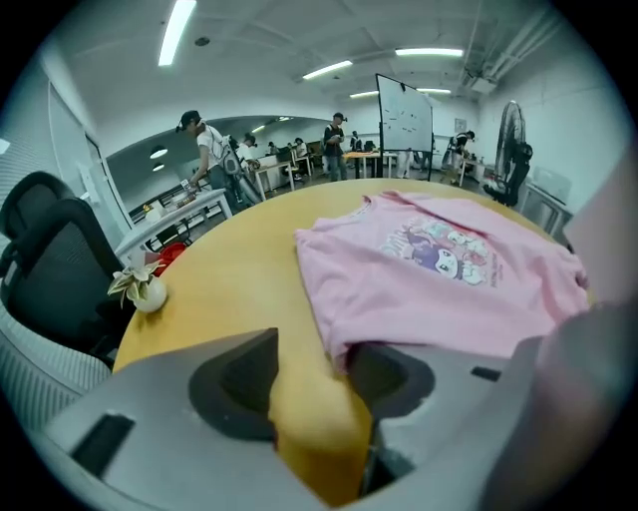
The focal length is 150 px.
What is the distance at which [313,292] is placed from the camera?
0.512 feet

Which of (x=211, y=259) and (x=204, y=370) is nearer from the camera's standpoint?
(x=204, y=370)

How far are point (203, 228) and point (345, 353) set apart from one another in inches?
137.73

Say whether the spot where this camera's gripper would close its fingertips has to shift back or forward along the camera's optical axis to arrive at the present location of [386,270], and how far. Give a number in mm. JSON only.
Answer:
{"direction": "forward", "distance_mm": 38}

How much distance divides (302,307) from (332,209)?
268mm

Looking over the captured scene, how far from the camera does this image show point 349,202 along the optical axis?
0.377 meters

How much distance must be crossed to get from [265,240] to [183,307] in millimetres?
185

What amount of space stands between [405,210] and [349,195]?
0.610 ft

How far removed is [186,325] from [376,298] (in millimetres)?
231

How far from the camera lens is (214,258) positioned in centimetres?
26.5

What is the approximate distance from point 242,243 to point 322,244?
0.633 feet

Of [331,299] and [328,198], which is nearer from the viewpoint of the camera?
[331,299]

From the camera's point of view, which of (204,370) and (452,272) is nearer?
(204,370)

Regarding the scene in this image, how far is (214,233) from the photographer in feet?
1.219

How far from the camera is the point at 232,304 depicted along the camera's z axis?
0.564 feet

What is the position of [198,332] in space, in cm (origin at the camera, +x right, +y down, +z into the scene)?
(-14.1, 9.4, 14.2)

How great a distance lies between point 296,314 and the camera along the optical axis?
0.151m

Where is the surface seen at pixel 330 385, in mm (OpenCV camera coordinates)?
(11, 101, 95)

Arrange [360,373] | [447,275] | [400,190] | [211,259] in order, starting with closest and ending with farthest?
[360,373] < [447,275] < [211,259] < [400,190]

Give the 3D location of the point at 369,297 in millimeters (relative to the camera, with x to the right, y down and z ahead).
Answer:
(48, 39, 130)

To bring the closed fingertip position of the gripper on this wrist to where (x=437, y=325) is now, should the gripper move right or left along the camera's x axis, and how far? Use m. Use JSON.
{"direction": "right", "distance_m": 0.092}

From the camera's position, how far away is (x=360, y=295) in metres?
0.134

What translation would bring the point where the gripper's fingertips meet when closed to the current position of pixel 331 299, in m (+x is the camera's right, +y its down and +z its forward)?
(0.007, -0.010, 0.033)

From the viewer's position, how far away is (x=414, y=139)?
4.831 feet

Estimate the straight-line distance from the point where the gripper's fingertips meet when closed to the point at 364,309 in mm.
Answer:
42

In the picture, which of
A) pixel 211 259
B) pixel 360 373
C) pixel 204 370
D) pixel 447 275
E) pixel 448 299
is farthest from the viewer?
pixel 211 259

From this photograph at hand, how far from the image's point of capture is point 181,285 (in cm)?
21.5
